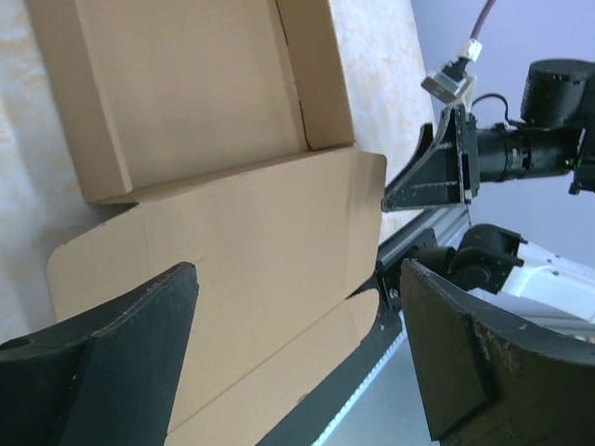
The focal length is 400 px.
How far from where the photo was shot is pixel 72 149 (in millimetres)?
255

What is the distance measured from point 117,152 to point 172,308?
0.136 m

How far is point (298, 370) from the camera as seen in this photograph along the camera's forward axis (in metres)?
0.406

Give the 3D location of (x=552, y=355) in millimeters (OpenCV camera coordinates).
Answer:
(41, 21, 63)

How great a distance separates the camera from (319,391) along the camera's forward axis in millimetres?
426

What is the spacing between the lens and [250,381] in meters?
0.358

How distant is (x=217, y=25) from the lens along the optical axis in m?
0.363

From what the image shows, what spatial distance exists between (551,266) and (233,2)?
47.4 cm

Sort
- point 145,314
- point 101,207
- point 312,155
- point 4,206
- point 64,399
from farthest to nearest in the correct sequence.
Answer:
1. point 312,155
2. point 101,207
3. point 4,206
4. point 145,314
5. point 64,399

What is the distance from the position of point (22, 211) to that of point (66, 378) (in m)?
0.214

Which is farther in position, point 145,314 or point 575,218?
point 575,218

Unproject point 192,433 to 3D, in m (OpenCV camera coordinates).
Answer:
(-0.082, 0.163, 0.306)

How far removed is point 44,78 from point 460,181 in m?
0.363

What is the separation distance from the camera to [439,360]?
4.21 inches

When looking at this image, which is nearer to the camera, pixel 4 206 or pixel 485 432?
pixel 485 432

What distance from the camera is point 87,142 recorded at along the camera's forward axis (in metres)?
0.238

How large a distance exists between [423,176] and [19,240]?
0.346 m

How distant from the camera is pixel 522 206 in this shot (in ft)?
2.570

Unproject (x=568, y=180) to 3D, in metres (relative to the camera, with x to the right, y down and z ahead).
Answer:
(0.498, -0.077, 0.725)

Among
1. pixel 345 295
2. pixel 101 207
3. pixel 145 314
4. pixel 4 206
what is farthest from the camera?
pixel 345 295

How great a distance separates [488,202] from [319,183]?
581 millimetres

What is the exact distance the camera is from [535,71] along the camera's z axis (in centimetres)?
37.6

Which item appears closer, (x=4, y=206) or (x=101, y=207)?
(x=4, y=206)
